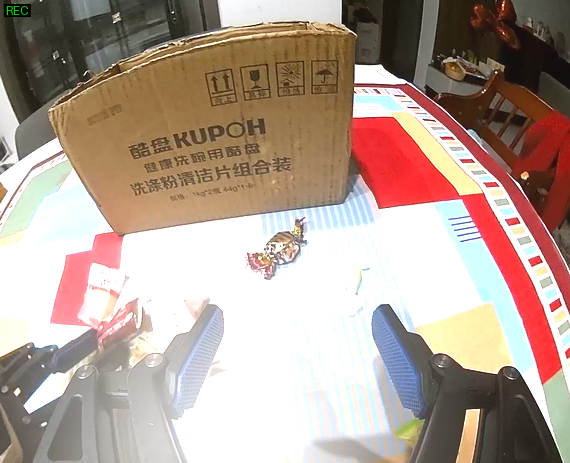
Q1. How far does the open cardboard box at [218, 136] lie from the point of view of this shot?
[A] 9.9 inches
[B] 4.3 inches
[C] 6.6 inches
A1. C

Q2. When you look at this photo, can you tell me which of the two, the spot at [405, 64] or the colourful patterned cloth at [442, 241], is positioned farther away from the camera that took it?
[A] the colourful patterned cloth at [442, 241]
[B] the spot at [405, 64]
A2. B

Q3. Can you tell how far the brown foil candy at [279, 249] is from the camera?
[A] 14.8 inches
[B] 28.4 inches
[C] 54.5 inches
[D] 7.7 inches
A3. D

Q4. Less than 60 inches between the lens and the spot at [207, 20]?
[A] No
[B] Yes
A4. B

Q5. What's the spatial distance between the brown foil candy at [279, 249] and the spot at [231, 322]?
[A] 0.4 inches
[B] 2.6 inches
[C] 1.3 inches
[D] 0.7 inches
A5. B

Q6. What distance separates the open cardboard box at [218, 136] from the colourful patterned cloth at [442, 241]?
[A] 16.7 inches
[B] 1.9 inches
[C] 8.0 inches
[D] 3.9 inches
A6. C

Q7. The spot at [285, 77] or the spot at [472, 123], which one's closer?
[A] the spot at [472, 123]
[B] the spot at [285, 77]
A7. B

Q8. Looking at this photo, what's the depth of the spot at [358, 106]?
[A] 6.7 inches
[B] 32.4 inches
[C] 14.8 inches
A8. C

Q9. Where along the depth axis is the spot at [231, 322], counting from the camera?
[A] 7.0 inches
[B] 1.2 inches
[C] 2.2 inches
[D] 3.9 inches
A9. A

